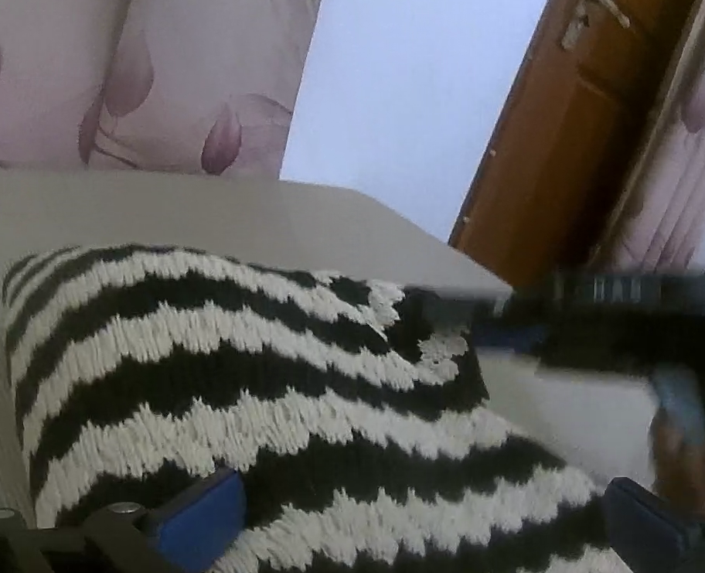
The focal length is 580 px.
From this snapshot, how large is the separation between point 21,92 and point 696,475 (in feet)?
1.98

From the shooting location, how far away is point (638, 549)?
0.325 feet

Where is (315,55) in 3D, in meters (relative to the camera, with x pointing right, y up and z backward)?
(-0.051, 0.283, -0.663)

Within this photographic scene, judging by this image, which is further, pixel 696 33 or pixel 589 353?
pixel 696 33

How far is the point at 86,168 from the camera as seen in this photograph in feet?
1.77

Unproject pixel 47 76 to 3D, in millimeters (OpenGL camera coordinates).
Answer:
(-300, 206, -473)

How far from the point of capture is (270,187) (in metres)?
0.67

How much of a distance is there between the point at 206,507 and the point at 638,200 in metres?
1.27

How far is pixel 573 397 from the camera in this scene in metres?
0.43

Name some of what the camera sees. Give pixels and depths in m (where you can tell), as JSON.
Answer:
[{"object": "black-and-white striped knit garment", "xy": [281, 417]}, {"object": "brown wooden door", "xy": [583, 53], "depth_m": 0.973}]

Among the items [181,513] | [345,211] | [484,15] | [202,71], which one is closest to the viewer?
[181,513]

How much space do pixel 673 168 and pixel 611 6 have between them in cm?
41.8

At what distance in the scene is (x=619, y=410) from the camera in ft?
1.41

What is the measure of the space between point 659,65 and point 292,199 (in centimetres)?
102.9

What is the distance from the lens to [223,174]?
66.3 cm

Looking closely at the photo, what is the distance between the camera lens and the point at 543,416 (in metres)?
0.39

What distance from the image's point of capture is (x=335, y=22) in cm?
65.4

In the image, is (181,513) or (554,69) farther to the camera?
(554,69)
